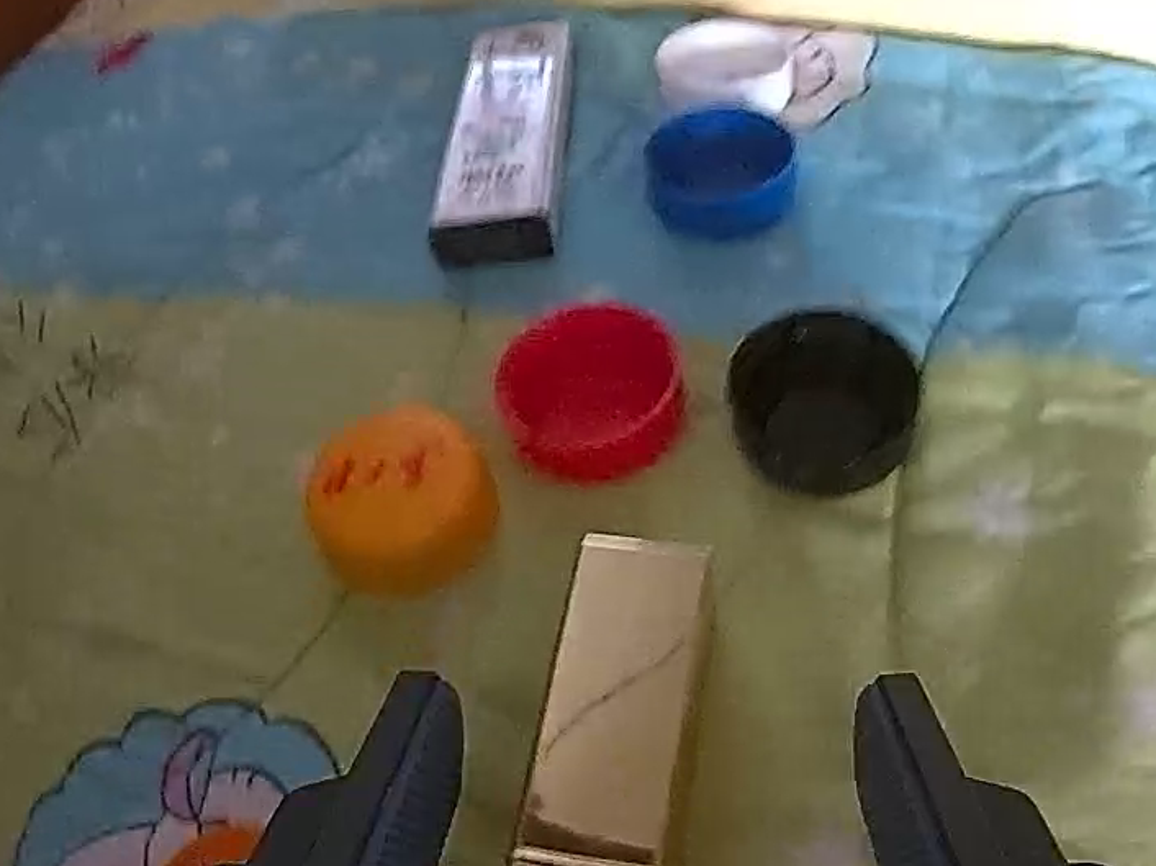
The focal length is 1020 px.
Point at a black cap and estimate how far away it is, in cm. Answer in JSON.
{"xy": [826, 400], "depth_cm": 15.8}
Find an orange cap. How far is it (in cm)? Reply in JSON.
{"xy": [403, 498], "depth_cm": 15.0}
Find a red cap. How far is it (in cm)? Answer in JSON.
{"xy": [591, 392], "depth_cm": 16.6}
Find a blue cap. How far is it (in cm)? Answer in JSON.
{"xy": [722, 171], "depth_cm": 19.9}
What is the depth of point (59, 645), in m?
0.151
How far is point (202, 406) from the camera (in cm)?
18.2
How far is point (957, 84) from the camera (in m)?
0.217
